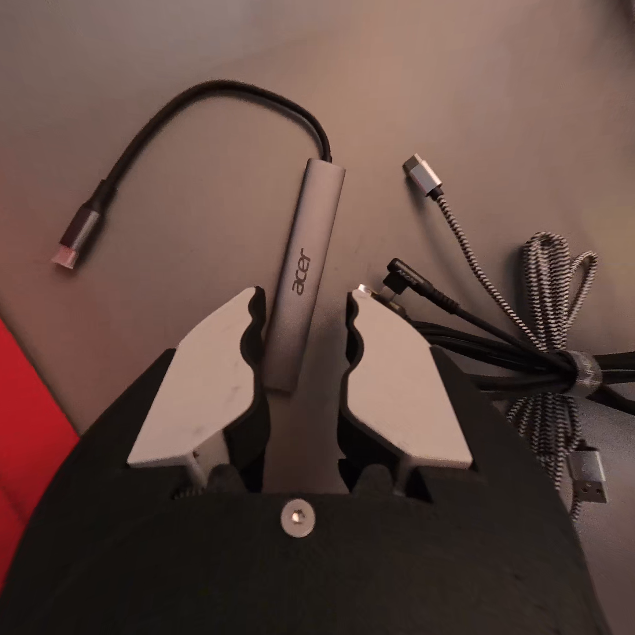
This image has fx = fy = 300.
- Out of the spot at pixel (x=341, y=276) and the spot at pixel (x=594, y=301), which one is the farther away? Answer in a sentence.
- The spot at pixel (x=594, y=301) lies farther out.
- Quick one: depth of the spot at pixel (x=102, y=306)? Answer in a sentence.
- The spot at pixel (x=102, y=306) sits about 141 mm away.
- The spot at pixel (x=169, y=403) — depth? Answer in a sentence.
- I'd say 74 mm.
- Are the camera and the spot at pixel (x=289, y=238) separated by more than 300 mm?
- no
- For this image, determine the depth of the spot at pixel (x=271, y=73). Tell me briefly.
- Looks like 158 mm.
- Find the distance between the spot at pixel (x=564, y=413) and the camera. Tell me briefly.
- Roughly 170 mm.
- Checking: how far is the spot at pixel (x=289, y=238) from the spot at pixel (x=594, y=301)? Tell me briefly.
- Roughly 198 mm.
